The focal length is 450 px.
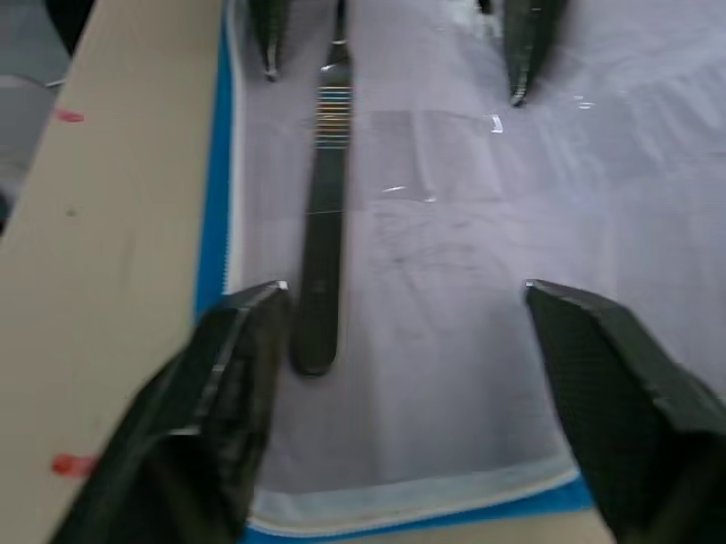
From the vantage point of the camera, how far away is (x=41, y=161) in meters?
0.130

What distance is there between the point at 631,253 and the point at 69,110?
0.170 metres

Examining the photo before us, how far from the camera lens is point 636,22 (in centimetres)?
14.0

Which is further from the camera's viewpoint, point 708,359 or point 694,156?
point 694,156

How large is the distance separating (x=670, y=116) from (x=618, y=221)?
4.0 cm

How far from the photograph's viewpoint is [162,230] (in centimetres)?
12.0

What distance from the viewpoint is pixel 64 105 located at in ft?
0.459

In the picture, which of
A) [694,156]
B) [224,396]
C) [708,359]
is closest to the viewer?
[224,396]

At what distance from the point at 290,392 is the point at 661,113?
129 mm

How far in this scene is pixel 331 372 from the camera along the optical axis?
9.7cm

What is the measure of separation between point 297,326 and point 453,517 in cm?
5.0

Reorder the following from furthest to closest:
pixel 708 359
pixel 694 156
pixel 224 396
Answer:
pixel 694 156 → pixel 708 359 → pixel 224 396

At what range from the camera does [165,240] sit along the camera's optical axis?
0.118 meters

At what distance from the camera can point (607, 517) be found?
0.069 meters

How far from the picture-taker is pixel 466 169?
4.87 inches

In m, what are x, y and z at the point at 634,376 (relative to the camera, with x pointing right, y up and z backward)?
(0.038, -0.015, -0.062)

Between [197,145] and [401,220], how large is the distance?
0.067 meters

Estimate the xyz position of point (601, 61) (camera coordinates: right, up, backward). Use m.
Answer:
(0.075, 0.065, -0.138)

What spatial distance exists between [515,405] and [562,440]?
0.037 ft

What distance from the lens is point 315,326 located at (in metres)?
0.101

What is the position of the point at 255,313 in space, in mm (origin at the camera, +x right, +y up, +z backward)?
(-22, -9, -93)

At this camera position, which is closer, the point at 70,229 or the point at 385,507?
the point at 385,507

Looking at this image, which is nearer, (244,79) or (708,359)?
(708,359)
